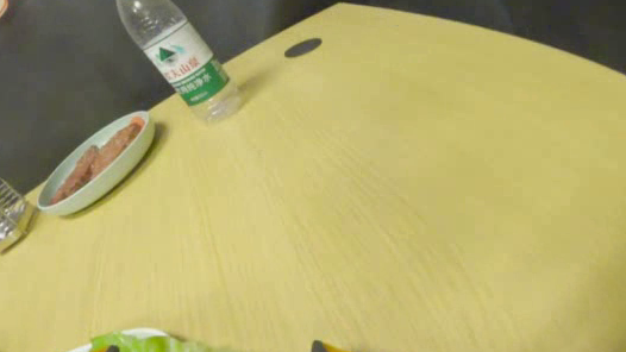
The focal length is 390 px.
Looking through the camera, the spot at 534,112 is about 9.1 in away.
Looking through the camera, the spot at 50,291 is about 11.9 in away.
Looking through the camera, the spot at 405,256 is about 7.5 in away.
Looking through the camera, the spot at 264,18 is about 26.9 in away.
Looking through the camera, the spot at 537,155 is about 8.0 in away.
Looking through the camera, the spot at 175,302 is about 9.0 in away.
